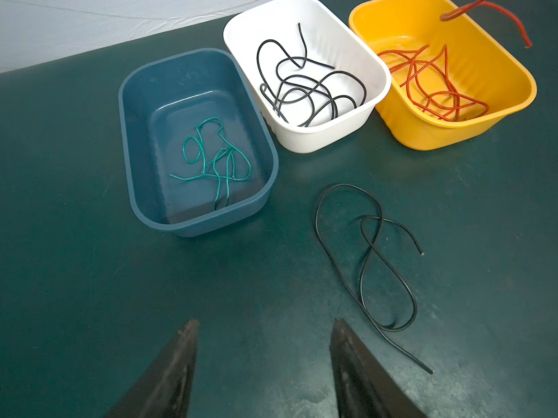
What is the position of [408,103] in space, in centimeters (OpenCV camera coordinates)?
(15.3, -11.8, 28.8)

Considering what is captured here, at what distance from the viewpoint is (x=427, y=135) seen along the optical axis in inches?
11.98

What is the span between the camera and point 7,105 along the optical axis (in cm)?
36.6

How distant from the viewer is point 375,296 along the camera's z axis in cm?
26.9

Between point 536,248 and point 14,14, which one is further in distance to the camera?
point 14,14

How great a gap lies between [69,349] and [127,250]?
108 millimetres

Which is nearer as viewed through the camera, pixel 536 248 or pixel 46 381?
pixel 46 381

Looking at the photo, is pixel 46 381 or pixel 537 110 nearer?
pixel 46 381

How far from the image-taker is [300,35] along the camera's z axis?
0.404 meters

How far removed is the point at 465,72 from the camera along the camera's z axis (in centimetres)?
37.1

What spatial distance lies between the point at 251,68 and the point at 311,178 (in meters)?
0.216

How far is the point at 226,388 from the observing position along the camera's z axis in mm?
232

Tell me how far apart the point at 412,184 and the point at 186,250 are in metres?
0.302

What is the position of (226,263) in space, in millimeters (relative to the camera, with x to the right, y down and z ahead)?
(-64, 61, 277)

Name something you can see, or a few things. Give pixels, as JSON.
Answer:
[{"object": "teal cable", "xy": [217, 159]}]

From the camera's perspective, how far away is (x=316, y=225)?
29.6 cm

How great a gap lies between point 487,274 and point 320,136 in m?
0.237

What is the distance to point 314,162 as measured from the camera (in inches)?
13.08
